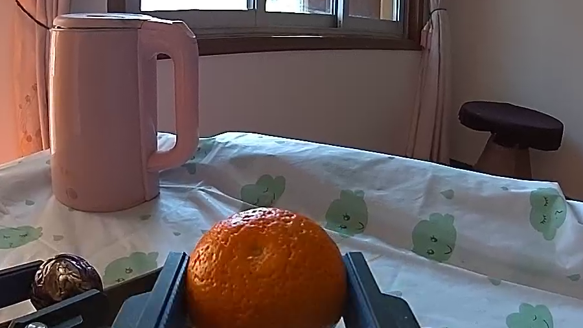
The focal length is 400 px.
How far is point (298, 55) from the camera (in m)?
1.58
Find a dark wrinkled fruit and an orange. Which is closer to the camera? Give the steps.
Dark wrinkled fruit: pixel (65, 275), depth ≈ 16.7 cm
Orange: pixel (266, 286), depth ≈ 9.3 cm
Comparison: 9.3 < 16.7
Closer: orange
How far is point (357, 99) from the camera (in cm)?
190.7
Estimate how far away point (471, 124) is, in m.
1.81
